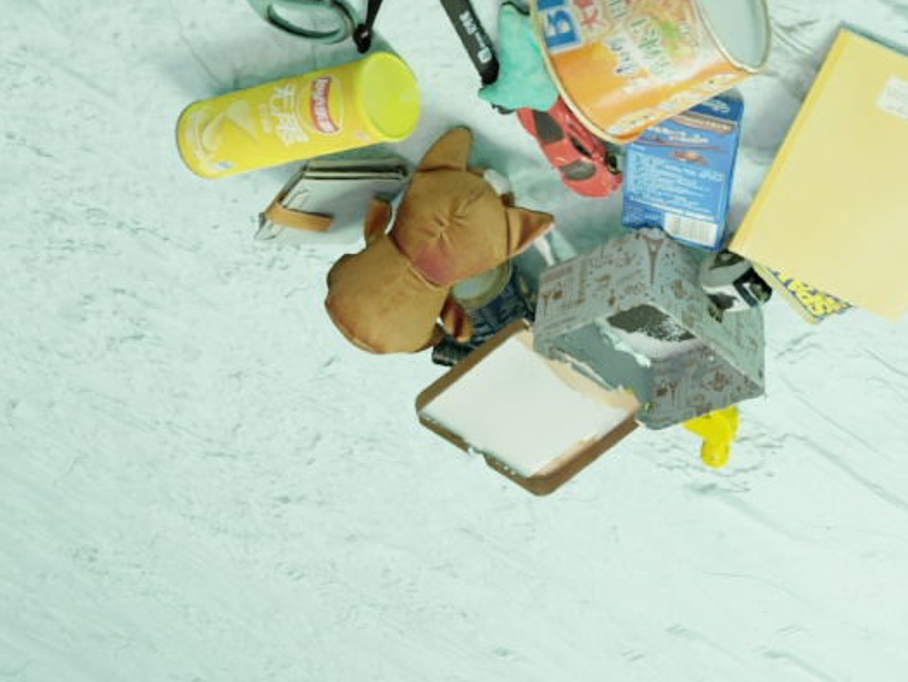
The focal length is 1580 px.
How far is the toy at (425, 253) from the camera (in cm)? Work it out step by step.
Opposite edges: (471, 132), (331, 320)
Actual span across the line of sight ≈ 19.6 cm
Span in pixels = √((471 − 331)² + (320 − 132)²) = 234 px
Distance from the camera = focal length × actual span ÷ span in pixels = 1580 × 19.6 ÷ 234 = 132.3 cm
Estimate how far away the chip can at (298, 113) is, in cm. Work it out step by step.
Opposite edges: (178, 148), (419, 89)
Actual span across the line of sight ≈ 20.3 cm
Span in pixels = √((419 − 178)² + (148 − 89)²) = 248 px
Distance from the camera = focal length × actual span ÷ span in pixels = 1580 × 20.3 ÷ 248 = 129.3 cm
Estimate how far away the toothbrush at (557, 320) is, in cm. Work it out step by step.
Opposite edges: (557, 263), (623, 425)
Actual span across the line of sight ≈ 15.6 cm
Span in pixels = √((623 − 557)² + (425 − 263)²) = 175 px
Distance from the camera = focal length × actual span ÷ span in pixels = 1580 × 15.6 ÷ 175 = 140.8 cm
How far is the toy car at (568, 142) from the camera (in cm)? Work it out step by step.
Opposite edges: (531, 108), (597, 198)
Actual span across the line of sight ≈ 8.8 cm
Span in pixels = √((597 − 531)² + (198 − 108)²) = 112 px
Distance from the camera = focal length × actual span ÷ span in pixels = 1580 × 8.8 ÷ 112 = 124.1 cm
